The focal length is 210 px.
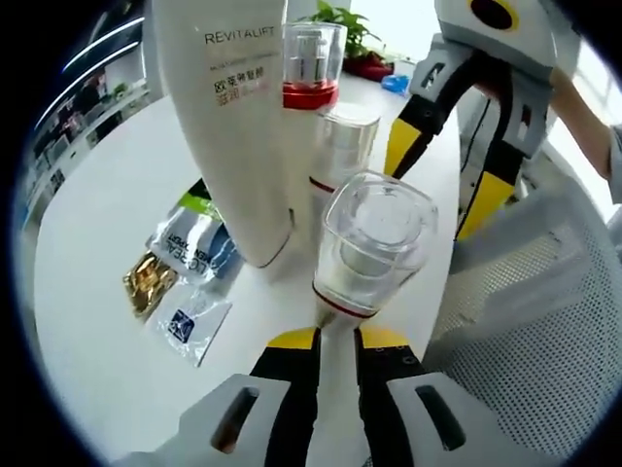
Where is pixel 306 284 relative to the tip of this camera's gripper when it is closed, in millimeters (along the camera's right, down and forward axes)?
(-17, -14, 38)

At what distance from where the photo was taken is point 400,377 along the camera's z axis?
59 millimetres

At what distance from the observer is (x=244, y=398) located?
48 millimetres

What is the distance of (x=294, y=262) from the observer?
6.75 inches

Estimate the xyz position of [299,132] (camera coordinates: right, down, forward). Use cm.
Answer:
(-1.6, -5.4, 9.4)

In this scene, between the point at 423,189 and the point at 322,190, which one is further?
the point at 423,189

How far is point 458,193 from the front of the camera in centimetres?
26.1

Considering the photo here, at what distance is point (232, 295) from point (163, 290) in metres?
0.07

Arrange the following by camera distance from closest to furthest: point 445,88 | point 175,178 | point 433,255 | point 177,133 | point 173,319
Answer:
point 445,88 < point 173,319 < point 433,255 < point 175,178 < point 177,133

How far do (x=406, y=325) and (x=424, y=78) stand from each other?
184mm

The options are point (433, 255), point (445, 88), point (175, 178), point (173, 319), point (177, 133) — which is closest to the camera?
point (445, 88)

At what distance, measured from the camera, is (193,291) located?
14.2 centimetres

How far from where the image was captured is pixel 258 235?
107 mm

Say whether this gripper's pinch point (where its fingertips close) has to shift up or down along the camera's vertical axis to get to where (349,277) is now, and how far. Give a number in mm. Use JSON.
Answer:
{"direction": "up", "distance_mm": 38}

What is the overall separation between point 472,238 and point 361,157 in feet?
0.59

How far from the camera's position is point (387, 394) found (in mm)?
51

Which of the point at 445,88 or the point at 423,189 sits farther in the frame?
the point at 423,189

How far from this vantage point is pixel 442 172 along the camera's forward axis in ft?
0.94

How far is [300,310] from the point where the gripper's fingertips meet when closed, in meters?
0.03

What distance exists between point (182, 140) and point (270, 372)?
15.87 inches

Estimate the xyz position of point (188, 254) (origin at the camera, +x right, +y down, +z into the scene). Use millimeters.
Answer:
(-134, 14, 158)

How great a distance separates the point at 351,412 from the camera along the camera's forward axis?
108mm

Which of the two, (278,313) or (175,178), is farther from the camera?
(175,178)

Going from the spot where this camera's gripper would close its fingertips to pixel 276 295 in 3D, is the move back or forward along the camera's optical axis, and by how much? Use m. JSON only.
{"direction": "forward", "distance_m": 0.030}

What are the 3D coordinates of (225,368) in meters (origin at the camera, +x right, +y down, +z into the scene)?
(-0.078, 0.095, 0.115)

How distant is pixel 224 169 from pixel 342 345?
0.14m

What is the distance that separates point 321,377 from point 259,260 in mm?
92
